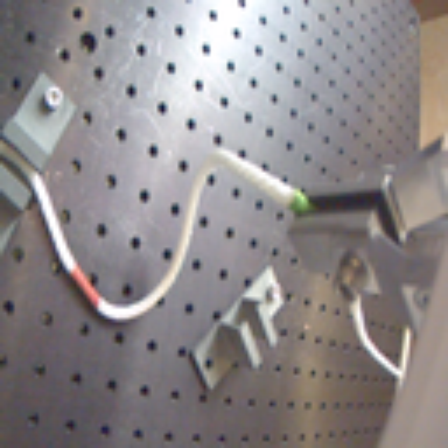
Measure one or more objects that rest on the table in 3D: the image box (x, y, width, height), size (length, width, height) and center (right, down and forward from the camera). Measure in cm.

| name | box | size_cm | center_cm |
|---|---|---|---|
| gray metal bracket | [192, 266, 92, 122] | [9.0, 3.3, 2.9] | [2.0, 6.1, 27.8] |

